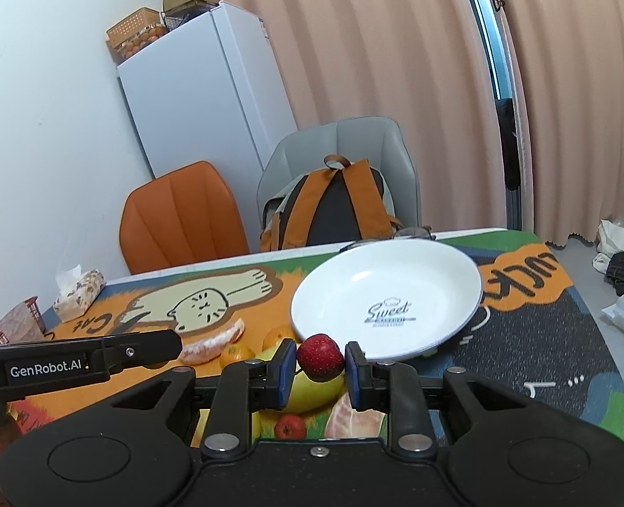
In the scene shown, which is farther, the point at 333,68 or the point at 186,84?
the point at 333,68

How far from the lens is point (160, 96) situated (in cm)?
106.8

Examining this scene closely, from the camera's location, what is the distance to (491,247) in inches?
16.06

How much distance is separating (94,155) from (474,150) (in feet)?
5.236

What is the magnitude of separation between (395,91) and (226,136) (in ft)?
2.534

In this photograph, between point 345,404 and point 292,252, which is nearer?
point 345,404

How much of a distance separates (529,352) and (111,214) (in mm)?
1263

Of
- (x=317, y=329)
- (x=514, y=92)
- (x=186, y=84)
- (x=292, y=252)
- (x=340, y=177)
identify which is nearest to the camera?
(x=317, y=329)

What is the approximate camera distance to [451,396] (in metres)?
0.077

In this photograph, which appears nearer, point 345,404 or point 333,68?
point 345,404

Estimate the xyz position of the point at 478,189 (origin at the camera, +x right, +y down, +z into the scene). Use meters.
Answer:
(0.799, -0.316, 1.422)

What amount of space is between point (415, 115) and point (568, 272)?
3.514ft

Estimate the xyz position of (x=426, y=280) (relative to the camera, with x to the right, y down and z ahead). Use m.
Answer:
(0.134, 0.031, 0.369)

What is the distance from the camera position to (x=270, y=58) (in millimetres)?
1269

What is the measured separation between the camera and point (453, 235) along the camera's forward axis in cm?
46.4

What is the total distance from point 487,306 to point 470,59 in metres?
1.326

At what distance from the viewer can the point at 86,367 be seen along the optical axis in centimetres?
10.4

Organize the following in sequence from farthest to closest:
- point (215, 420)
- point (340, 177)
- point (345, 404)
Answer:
point (340, 177) > point (345, 404) > point (215, 420)

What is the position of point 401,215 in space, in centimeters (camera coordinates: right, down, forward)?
(20.8, -8.9, 74.7)

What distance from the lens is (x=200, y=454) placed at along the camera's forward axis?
0.052 metres

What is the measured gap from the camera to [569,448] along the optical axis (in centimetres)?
4.1

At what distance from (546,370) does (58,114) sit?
1.368 metres

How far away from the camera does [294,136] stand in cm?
93.4
